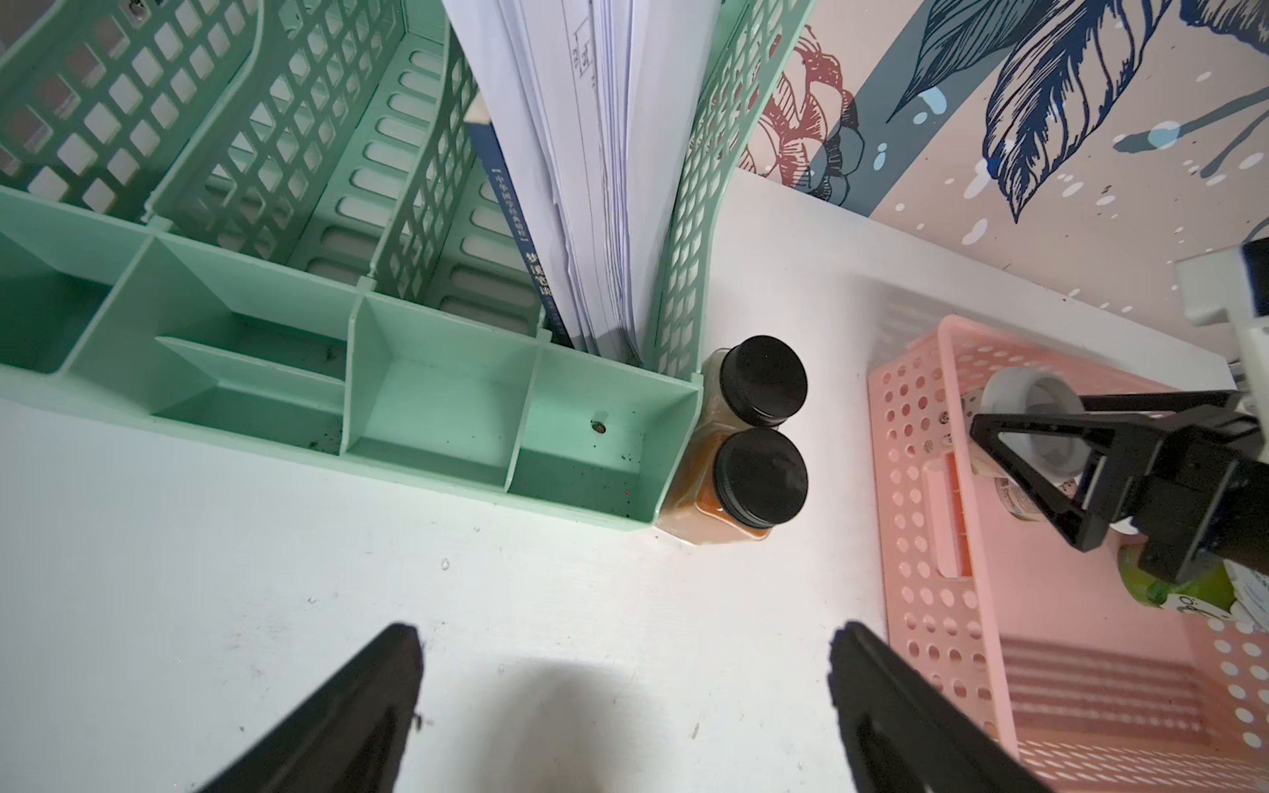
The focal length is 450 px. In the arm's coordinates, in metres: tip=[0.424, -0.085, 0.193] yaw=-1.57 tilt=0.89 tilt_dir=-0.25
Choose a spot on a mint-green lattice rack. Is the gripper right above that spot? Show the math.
Mint-green lattice rack: pixel (440, 405)
Going straight down, the gripper lands at: (536, 601)
Gap right in the picture ≈ -0.062 m
Gap up in the picture ≈ 0.096 m
Picture right, in the arm's axes = (cos(yaw), sin(yaw)) = (cos(-1.57), sin(-1.57)) = (0.001, -1.000)
Picture up, in the arm's axes = (-sin(yaw), cos(yaw)) = (1.000, 0.001)
Move = gap right × picture right + gap up × picture up = -0.062 × (0.001, -1.000) + 0.096 × (1.000, 0.001) = (0.096, 0.062) m
Goal = tip + move = (0.424, -0.085) + (0.096, 0.062) = (0.520, -0.023) m
Distance to move = √(0.096² + 0.062²) = 0.114 m
Lined up (within 0.02 m)? 0.114 ≥ 0.02, so no
